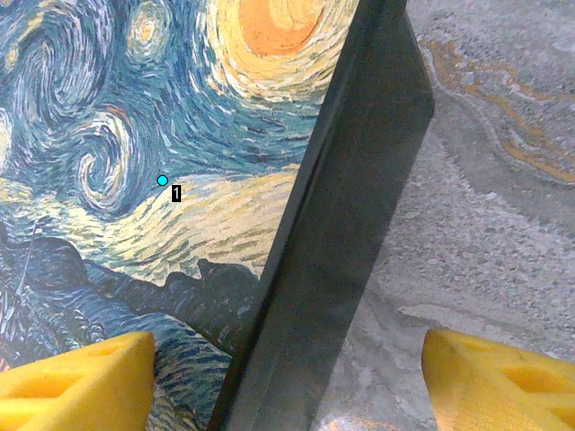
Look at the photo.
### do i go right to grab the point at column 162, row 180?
No.

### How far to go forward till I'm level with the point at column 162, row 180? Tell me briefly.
Approximately 2.3 centimetres.

